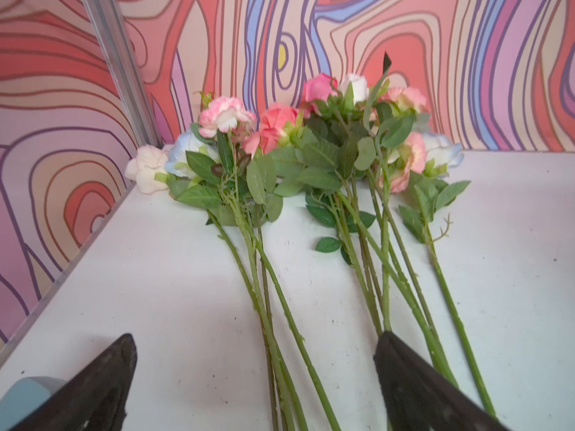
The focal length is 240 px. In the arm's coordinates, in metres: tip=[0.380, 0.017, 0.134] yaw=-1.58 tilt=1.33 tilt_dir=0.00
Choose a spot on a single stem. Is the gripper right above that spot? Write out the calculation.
Single stem: pixel (444, 290)
Going straight down, the gripper lands at: (259, 422)
Offset right in the image ≈ 0.182 m
Offset up in the image ≈ 0.093 m
Image right, in the arm's axes = (cos(yaw), sin(yaw)) = (cos(-1.58), sin(-1.58)) = (-0.009, -1.000)
Image up, in the arm's axes = (-sin(yaw), cos(yaw)) = (1.000, -0.009)
Move = offset right × image right + offset up × image up = 0.182 × (-0.009, -1.000) + 0.093 × (1.000, -0.009) = (0.091, -0.183) m
Goal = tip + move = (0.380, 0.017) + (0.091, -0.183) = (0.471, -0.166) m
Distance to move = √(0.091² + (-0.183)²) = 0.204 m
Lined up (within 0.02 m)? 0.204 ≥ 0.02, so no
